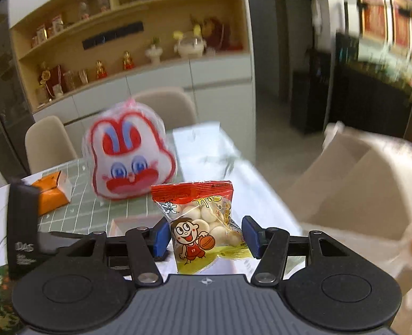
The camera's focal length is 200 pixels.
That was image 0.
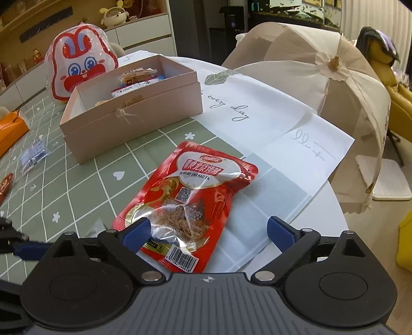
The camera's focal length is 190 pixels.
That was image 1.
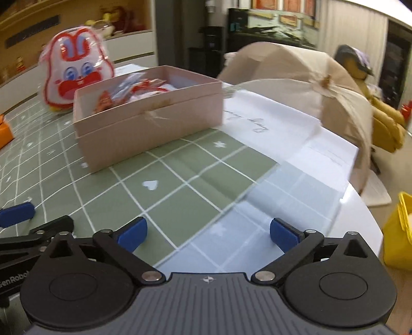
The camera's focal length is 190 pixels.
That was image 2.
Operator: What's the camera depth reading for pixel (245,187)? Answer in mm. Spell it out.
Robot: one hundred eighty-six millimetres
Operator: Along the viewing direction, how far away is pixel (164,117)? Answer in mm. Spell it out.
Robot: two hundred eighteen millimetres
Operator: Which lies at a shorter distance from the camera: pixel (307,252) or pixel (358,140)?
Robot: pixel (307,252)
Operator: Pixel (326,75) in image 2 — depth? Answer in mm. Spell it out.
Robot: four hundred twenty-one millimetres
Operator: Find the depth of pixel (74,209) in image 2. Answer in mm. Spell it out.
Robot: one hundred fifty-nine millimetres
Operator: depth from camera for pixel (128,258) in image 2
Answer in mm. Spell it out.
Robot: sixty-three millimetres
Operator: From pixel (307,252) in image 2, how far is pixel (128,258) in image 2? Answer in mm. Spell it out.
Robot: seventy millimetres
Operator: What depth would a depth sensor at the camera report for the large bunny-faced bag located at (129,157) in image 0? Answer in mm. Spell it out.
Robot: three hundred ninety-five millimetres
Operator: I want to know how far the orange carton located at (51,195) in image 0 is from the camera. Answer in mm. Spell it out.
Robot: four hundred twenty-six millimetres
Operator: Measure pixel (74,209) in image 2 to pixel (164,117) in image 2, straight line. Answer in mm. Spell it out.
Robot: one hundred forty-six millimetres
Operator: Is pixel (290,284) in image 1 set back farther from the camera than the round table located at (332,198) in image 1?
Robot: no
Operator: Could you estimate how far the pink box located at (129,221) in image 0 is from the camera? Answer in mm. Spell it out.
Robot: three hundred twenty-seven millimetres
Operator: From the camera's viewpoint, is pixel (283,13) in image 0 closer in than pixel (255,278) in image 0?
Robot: no
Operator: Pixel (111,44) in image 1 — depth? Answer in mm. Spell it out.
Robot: seven hundred eleven millimetres
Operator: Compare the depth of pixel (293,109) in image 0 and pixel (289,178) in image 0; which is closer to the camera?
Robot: pixel (289,178) in image 0
